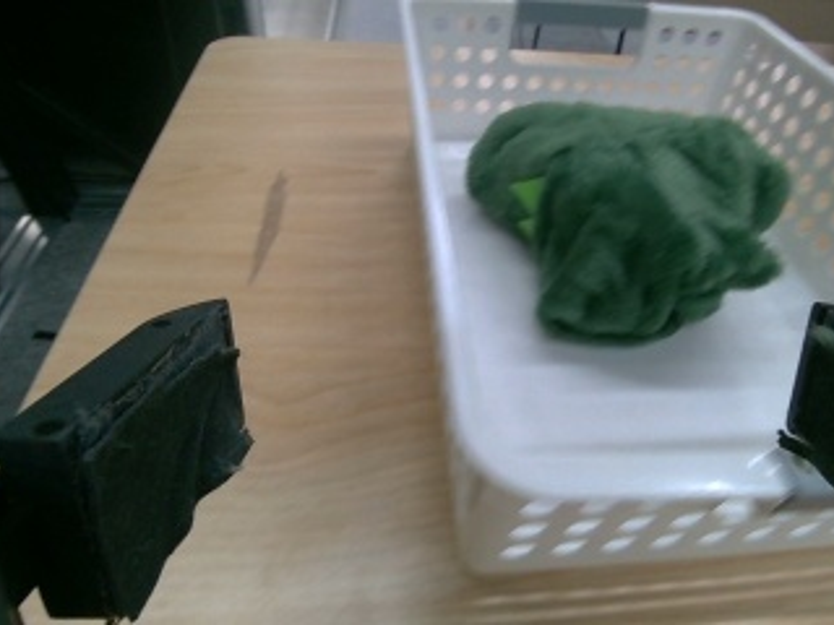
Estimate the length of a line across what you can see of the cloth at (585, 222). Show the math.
Real size: about 12.9 cm
Opposite edges: (483, 212), (761, 240)
Apparent size = sqrt((761 - 483)^2 + (240 - 212)^2) = 279 px
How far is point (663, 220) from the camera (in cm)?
20.6
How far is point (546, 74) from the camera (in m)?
0.339
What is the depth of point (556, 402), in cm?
22.1
